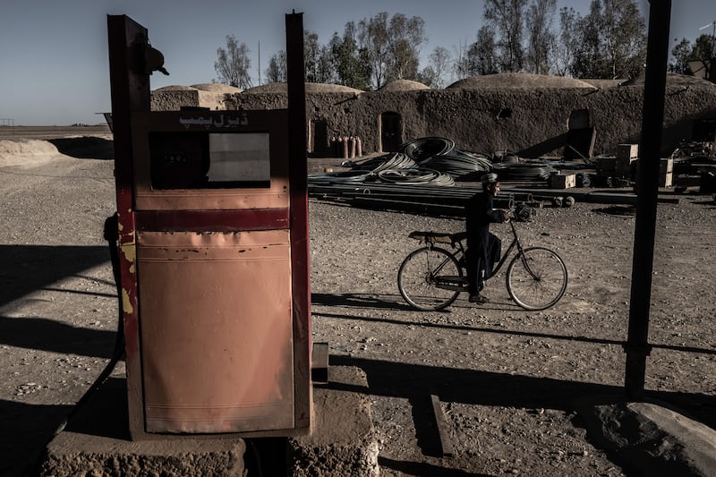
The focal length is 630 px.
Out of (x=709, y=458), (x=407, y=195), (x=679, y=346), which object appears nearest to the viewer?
(x=709, y=458)

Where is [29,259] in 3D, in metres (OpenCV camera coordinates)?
(-4.66, 0.30, 8.85)

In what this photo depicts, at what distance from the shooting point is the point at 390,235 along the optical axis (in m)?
10.8

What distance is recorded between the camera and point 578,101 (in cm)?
2539

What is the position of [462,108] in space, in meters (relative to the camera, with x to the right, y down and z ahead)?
(4.40, -5.48, 26.38)

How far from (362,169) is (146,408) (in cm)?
1748

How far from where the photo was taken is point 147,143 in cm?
279

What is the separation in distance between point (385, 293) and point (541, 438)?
3.43 meters

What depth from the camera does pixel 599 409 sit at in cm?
420

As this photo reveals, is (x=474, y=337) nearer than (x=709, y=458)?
No

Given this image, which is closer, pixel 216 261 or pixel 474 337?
pixel 216 261

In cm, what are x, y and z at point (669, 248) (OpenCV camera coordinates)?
(471, 15, 948)

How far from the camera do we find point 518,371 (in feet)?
16.3

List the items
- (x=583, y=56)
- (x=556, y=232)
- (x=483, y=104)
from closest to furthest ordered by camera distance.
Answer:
(x=556, y=232) → (x=483, y=104) → (x=583, y=56)

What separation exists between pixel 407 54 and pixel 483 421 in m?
58.7

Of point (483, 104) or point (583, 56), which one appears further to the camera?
point (583, 56)

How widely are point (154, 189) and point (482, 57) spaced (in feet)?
203

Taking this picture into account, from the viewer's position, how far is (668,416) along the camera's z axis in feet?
13.1

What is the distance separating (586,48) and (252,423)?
61433 mm

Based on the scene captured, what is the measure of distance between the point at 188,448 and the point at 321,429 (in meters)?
0.66

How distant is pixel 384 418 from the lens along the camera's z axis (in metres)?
4.22

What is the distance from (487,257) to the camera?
6.41 metres

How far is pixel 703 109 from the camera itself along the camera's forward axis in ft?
80.2
